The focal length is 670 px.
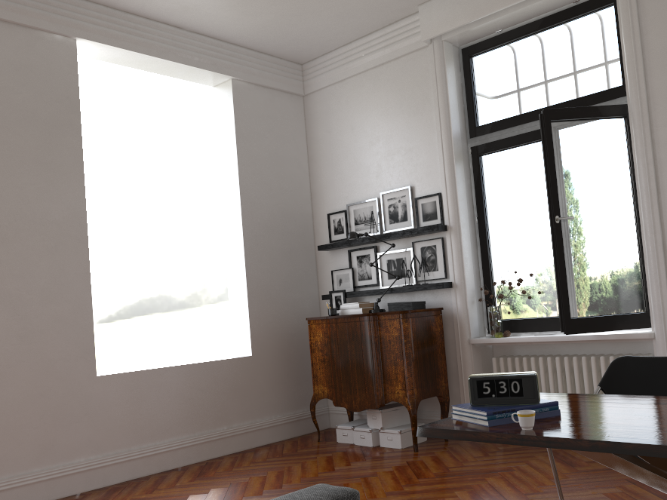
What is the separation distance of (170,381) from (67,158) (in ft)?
6.78

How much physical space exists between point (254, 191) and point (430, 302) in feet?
6.83

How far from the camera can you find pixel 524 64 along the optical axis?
19.8 feet

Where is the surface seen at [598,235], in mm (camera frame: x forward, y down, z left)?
(5242, -109, -2048)

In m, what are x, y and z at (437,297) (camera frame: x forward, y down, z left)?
(6.26, 0.45, -0.97)

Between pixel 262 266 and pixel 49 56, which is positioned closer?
pixel 49 56

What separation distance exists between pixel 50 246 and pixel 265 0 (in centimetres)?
278

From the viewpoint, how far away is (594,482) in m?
4.36

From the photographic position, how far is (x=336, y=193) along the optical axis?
7.13 m

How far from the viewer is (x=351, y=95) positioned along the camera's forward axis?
7.02 m

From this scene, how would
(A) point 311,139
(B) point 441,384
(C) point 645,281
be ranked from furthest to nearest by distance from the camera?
(A) point 311,139, (B) point 441,384, (C) point 645,281

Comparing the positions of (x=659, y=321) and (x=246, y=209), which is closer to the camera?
(x=659, y=321)

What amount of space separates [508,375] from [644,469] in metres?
0.58

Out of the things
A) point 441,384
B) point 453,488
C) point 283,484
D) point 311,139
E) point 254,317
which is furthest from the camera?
point 311,139

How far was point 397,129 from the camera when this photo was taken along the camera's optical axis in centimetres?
661

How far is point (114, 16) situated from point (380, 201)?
9.73ft

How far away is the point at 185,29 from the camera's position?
6.32 m

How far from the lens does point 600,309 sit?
518 cm

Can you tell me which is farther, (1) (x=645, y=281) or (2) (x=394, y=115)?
(2) (x=394, y=115)

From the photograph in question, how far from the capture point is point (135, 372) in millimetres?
5544

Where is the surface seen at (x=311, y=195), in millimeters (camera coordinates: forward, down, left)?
(7382, -596, 238)

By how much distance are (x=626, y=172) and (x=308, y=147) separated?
3358 millimetres

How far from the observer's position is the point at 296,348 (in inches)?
273
